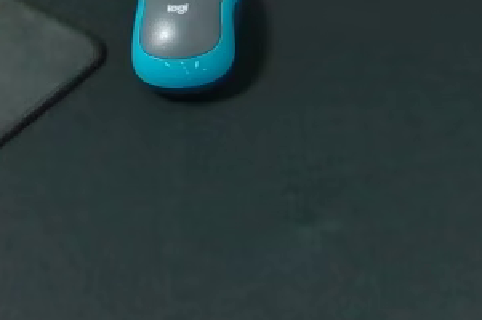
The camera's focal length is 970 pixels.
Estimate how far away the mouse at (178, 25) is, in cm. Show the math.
Real span ≈ 5.5 cm
Edges: (134, 19), (236, 35)
Apparent span = √((236 − 134)² + (35 − 19)²) = 103 px
Distance from the camera = focal length × real span / apparent span = 970 × 5.5 / 103 = 51.8 cm
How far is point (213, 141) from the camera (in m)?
0.485
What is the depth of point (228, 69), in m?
0.500
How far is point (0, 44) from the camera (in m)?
0.546
